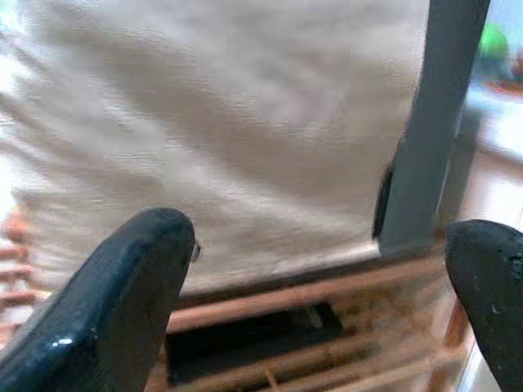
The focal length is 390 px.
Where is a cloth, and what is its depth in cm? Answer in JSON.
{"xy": [222, 111], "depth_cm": 30.8}
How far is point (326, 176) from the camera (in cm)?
37.1
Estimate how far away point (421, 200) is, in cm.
45.0
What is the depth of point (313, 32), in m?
0.31
